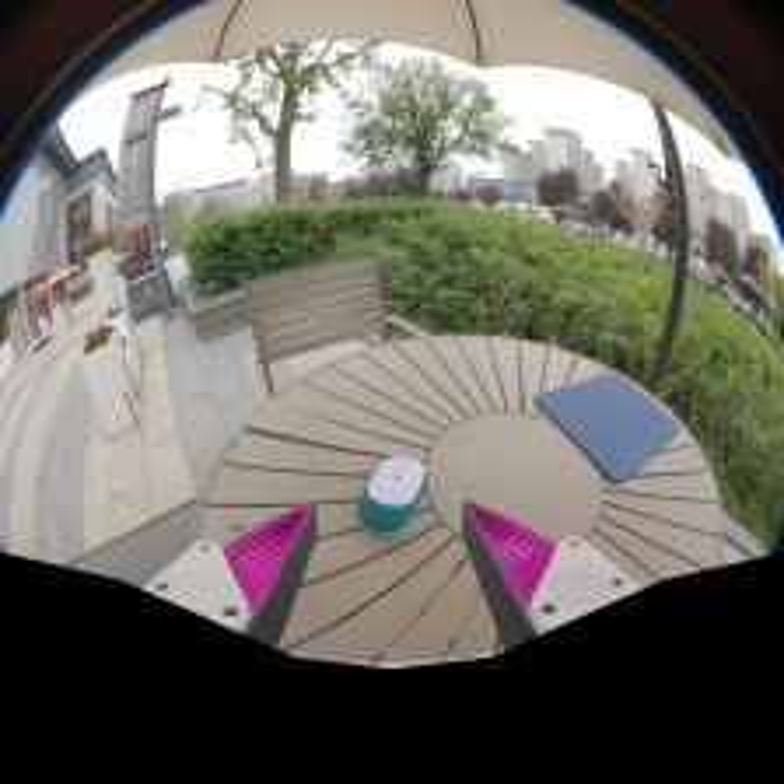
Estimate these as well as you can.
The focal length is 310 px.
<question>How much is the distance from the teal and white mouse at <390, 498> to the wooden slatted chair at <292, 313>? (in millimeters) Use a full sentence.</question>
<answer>A straight line from the teal and white mouse at <390, 498> to the wooden slatted chair at <292, 313> would be 813 millimeters long.</answer>
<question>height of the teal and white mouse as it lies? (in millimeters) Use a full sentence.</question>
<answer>The teal and white mouse stands 29 millimeters high.</answer>
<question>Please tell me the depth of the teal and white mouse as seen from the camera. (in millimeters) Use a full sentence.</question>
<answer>Along the camera's viewing axis, the teal and white mouse is 288 millimeters out.</answer>
